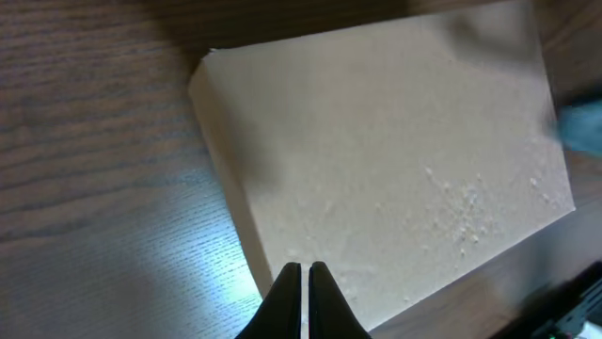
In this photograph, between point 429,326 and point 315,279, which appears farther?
point 429,326

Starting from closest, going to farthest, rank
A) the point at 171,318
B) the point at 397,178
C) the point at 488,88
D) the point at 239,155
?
the point at 239,155, the point at 397,178, the point at 488,88, the point at 171,318

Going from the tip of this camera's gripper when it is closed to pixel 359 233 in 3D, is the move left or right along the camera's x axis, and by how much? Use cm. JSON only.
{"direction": "right", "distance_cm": 2.9}

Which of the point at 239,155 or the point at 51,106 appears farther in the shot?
the point at 51,106

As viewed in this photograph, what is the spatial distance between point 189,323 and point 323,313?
0.748 ft

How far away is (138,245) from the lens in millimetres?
217

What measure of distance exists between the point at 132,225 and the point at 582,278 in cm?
67.6

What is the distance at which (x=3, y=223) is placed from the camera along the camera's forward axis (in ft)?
0.60

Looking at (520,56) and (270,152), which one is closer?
(270,152)

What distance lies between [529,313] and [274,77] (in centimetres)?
55.5

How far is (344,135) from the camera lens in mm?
149

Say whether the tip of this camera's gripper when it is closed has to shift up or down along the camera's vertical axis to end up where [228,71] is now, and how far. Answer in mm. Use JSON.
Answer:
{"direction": "up", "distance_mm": 75}

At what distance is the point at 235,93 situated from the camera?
0.421 ft

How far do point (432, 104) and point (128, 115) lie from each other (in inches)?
7.38

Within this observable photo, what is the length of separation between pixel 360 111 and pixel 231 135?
64 millimetres

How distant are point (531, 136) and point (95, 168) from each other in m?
0.29

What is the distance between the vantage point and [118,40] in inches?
7.33

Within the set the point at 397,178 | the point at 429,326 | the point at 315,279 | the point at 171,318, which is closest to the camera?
the point at 315,279

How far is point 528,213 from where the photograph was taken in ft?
0.68

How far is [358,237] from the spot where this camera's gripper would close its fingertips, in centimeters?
6.5

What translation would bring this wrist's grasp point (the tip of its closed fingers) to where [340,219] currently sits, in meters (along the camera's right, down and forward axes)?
(0.019, -0.009, 0.054)

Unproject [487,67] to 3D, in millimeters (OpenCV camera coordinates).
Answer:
(112, -62, 184)

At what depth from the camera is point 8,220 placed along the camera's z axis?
184 millimetres

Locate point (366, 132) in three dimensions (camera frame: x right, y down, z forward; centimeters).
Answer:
(3.2, -1.9, 15.3)

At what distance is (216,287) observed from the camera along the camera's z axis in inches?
9.80

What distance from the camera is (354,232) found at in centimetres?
15.2

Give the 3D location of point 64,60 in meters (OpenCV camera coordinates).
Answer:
(-0.141, -0.064, 0.178)
